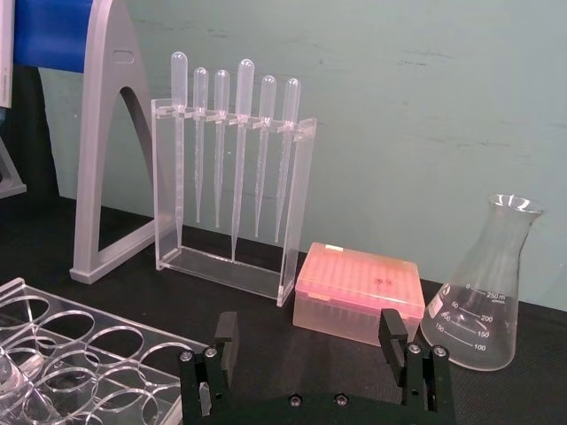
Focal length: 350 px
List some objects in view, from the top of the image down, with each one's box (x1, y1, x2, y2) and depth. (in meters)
- blue plastic object: [14, 0, 93, 73], 0.341 m
- white plastic stand: [70, 0, 154, 283], 0.333 m
- plastic transfer pipette: [171, 51, 188, 248], 0.328 m
- plastic transfer pipette: [231, 59, 254, 261], 0.312 m
- clear acrylic pipette stand: [151, 59, 316, 306], 0.335 m
- plastic transfer pipette: [193, 67, 208, 222], 0.330 m
- plastic transfer pipette: [214, 70, 229, 228], 0.323 m
- plastic transfer pipette: [255, 75, 276, 237], 0.309 m
- plastic transfer pipette: [276, 79, 300, 243], 0.305 m
- glass Erlenmeyer flask: [421, 195, 543, 371], 0.298 m
- pink pipette tip box: [293, 243, 425, 345], 0.315 m
- clear plastic tube rack: [0, 279, 205, 425], 0.263 m

